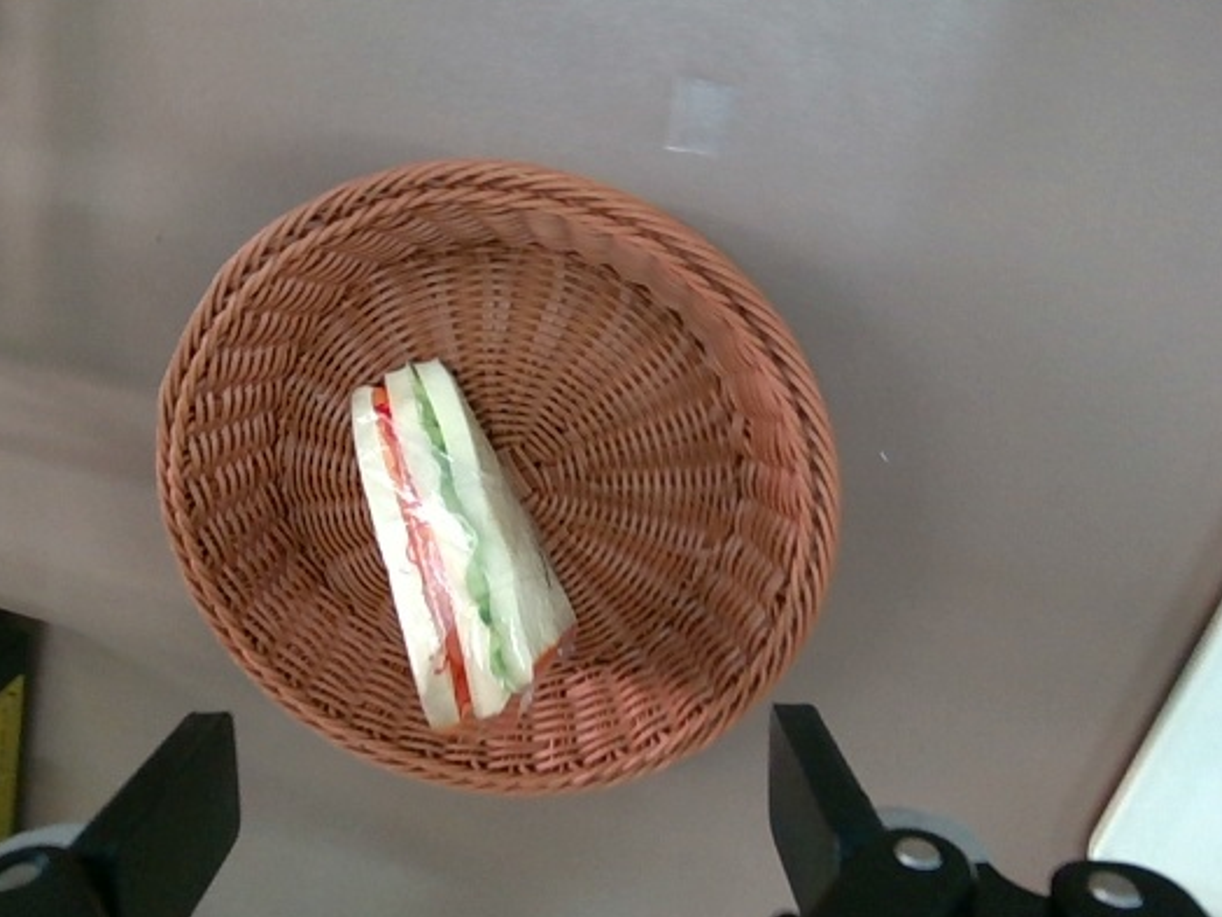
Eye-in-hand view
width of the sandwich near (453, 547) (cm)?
6.3cm
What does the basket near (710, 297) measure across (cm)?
28.9cm
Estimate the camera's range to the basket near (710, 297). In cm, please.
34.8cm
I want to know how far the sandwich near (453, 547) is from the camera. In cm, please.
35.5cm
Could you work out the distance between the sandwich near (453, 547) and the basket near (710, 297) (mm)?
139mm
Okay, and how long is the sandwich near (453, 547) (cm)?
14.7cm
